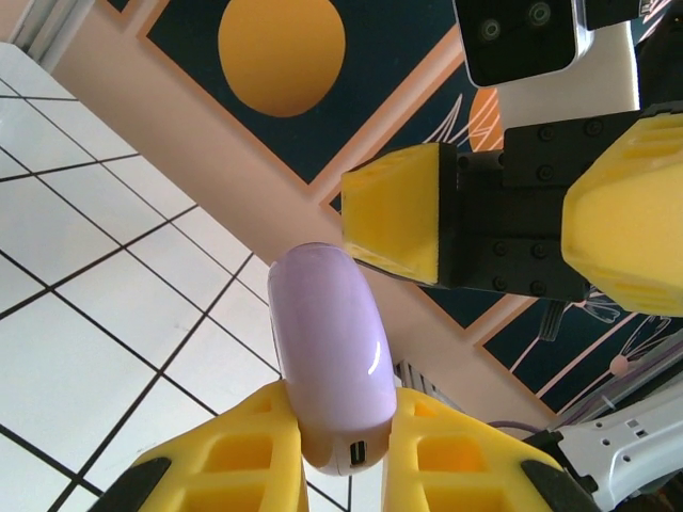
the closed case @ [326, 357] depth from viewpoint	7.4 cm.
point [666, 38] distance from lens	18.9 cm.
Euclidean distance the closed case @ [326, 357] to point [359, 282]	1.7 cm.
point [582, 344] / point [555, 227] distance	63.5 cm.
